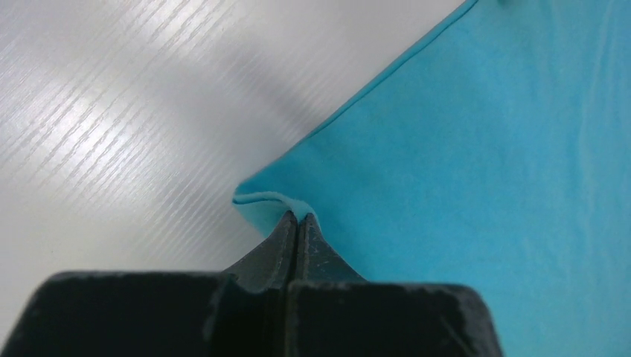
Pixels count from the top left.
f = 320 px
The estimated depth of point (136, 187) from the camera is 6.9 inches.
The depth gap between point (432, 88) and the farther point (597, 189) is 3.1 inches.
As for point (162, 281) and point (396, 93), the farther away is point (396, 93).
